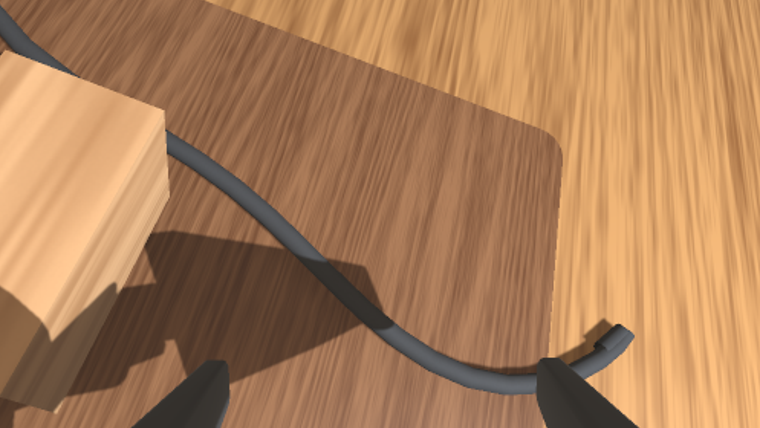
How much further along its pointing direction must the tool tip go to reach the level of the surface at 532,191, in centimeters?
approximately 9.2 cm

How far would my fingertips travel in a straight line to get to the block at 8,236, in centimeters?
approximately 8.9 cm

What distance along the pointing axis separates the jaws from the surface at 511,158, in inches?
approximately 3.9 in

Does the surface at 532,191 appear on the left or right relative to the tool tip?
right

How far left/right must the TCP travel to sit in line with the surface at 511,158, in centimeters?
right: 5.2 cm

